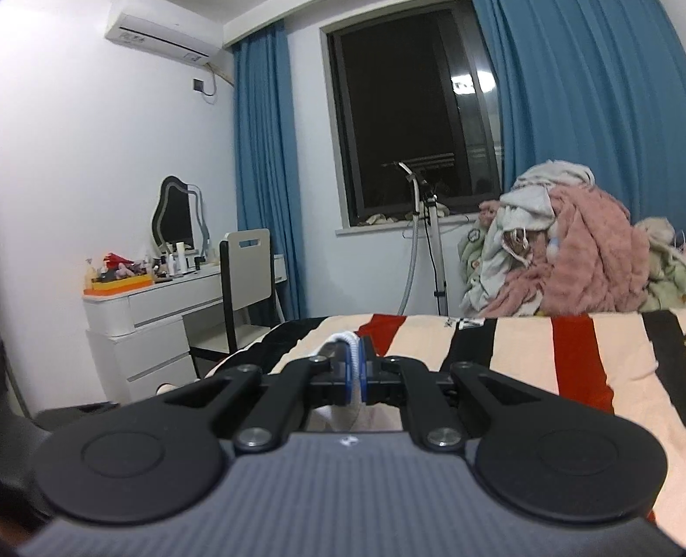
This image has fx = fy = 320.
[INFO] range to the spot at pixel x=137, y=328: 108.5 centimeters
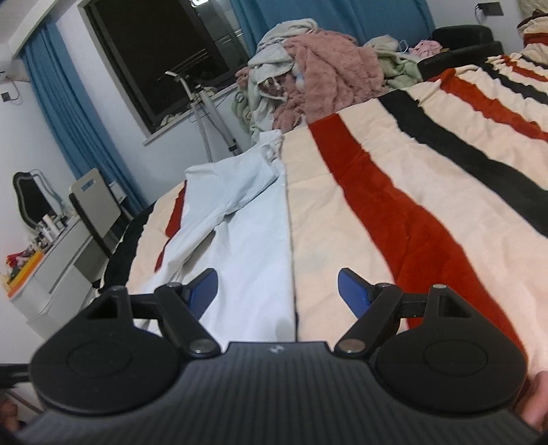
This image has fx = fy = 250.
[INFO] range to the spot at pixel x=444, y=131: 42.0 centimeters
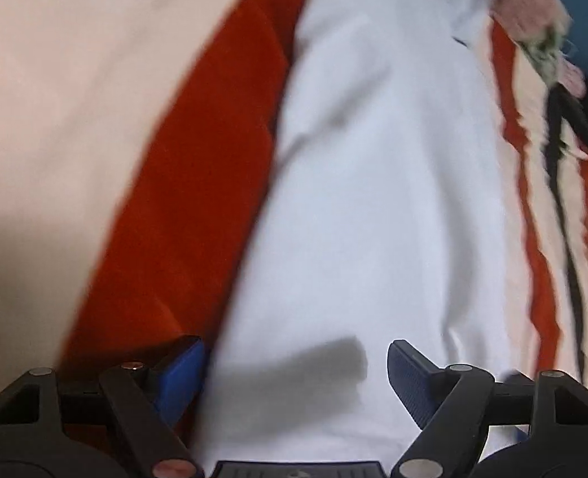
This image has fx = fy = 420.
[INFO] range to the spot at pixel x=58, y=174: 12.6 centimeters
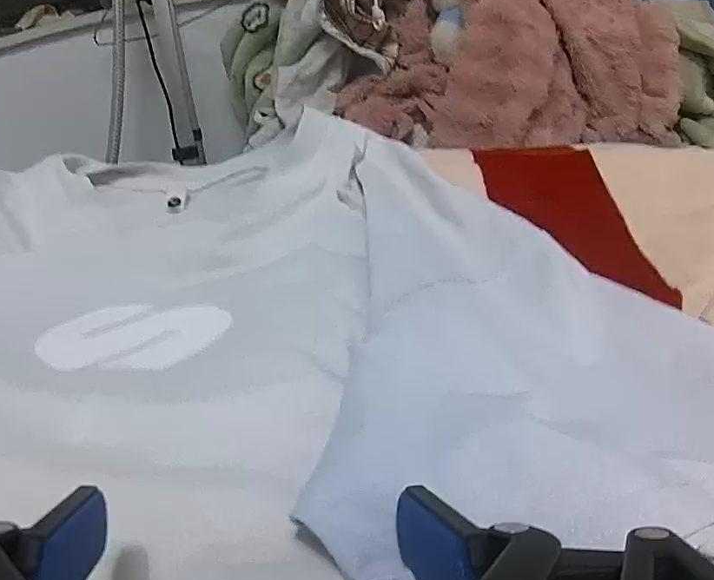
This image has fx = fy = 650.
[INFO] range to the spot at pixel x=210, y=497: 18.6 centimeters
